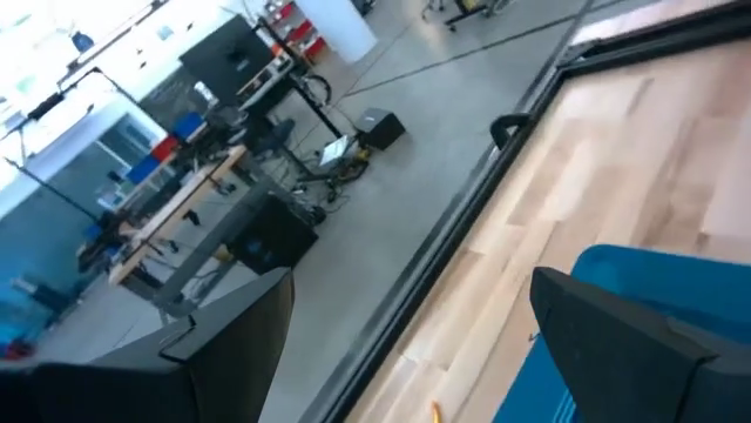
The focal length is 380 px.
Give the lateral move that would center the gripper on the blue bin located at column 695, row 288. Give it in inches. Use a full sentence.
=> With respect to the gripper tips, the lateral displacement of the blue bin located at column 695, row 288 is 9.7 inches to the right.
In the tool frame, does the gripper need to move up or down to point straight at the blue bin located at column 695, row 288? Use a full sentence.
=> For pointing at the blue bin located at column 695, row 288, the required vertical shift in the end effector's frame is down.
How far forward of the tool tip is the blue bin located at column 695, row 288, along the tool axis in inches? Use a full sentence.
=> Measured along the approach axis, the fingertips are short of the blue bin located at column 695, row 288 by 6.8 inches.
